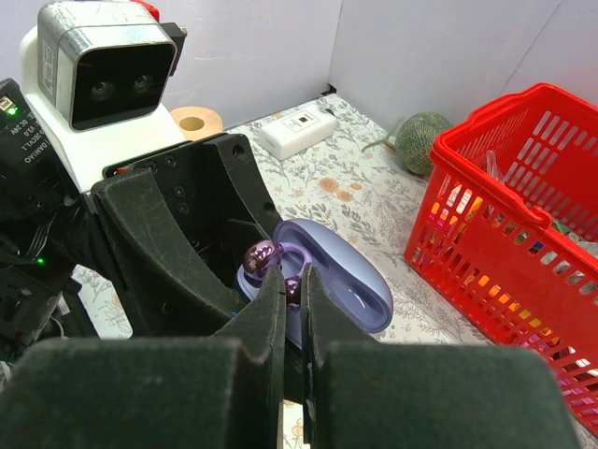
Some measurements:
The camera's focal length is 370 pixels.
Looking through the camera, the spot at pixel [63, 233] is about 0.216 metres away.
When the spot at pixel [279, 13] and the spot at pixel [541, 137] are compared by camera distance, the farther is the spot at pixel [279, 13].
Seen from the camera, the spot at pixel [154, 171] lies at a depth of 0.160 metres.
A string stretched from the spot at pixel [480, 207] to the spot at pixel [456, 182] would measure 0.041 metres.
